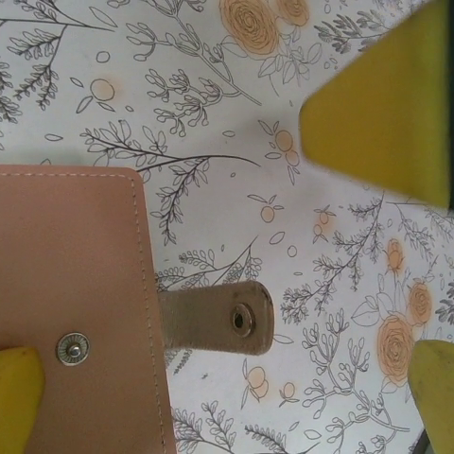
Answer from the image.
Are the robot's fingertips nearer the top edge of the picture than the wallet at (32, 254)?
No.

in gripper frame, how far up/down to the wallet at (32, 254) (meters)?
It's 0.023 m up.

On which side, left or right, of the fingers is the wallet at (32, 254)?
It's left for the wallet at (32, 254).

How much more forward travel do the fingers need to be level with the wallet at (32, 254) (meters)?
Roughly 0.014 m.

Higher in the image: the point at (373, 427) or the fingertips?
In the image, the fingertips appear higher than the point at (373, 427).

